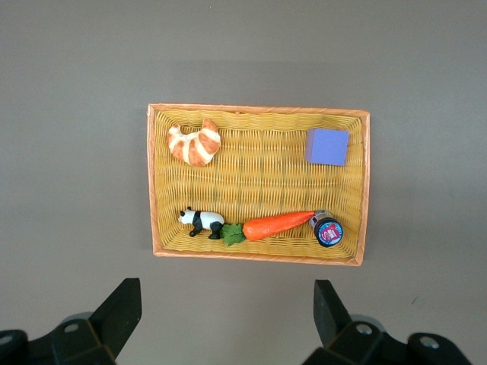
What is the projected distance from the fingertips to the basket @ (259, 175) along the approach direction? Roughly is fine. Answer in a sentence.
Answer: The approach-axis offset between the TCP and the basket @ (259, 175) is 17 in.
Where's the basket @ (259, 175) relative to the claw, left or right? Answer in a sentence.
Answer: Measured against the claw, the basket @ (259, 175) lies right.
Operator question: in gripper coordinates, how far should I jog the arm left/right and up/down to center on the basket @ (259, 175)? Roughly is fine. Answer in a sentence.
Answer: The in-plane displacement from the gripper axis to the basket @ (259, 175) amounts to 1 in right and 2 in up.
